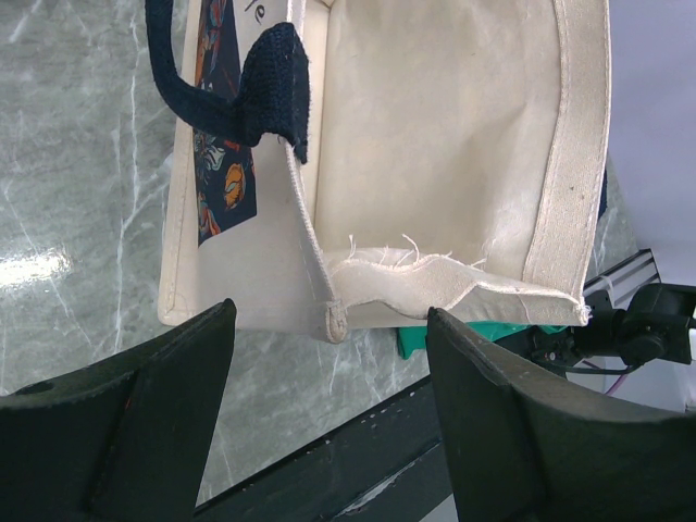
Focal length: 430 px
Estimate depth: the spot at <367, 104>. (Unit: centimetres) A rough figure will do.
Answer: 37 cm.
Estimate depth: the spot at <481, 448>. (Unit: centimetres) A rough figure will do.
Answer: 9 cm.
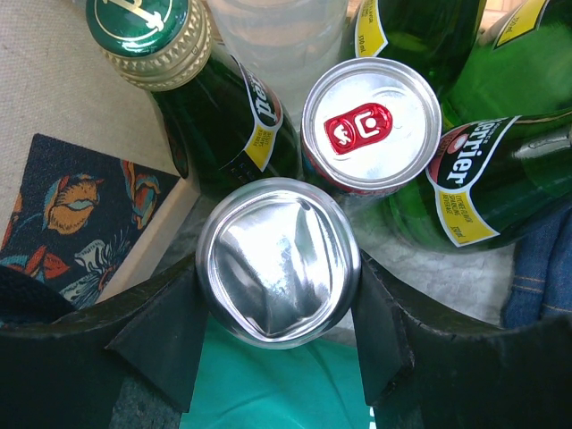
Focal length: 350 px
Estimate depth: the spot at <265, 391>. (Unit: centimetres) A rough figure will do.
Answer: 20 cm.
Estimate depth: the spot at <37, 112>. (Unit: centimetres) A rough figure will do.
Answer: 11 cm.
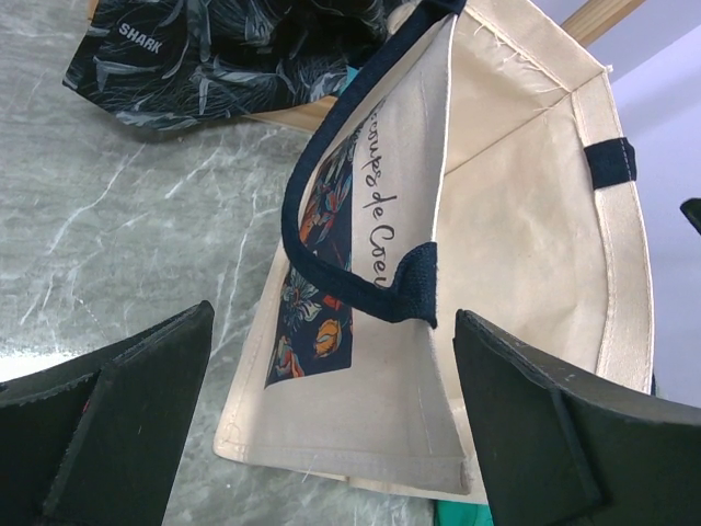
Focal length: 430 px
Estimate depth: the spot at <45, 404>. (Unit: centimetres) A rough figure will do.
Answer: 7 cm.
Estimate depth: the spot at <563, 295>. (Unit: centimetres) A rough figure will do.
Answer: 32 cm.
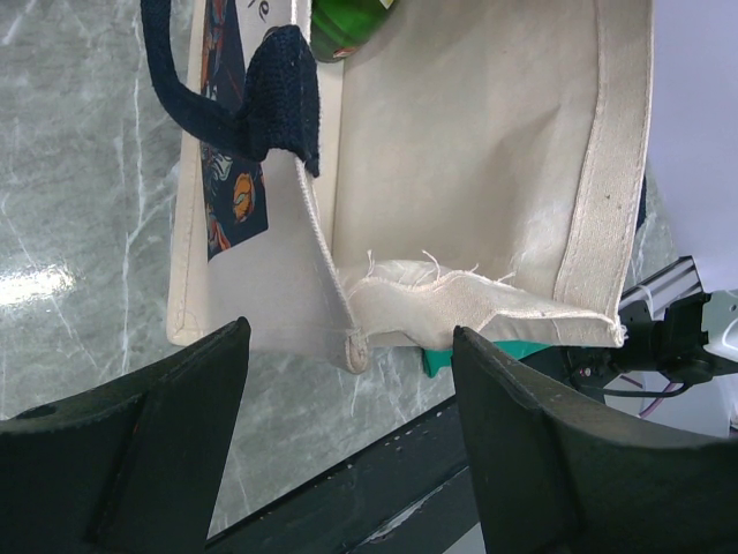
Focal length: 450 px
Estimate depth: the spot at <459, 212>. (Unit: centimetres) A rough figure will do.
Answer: 29 cm.
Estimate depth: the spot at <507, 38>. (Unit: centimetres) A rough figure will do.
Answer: 29 cm.
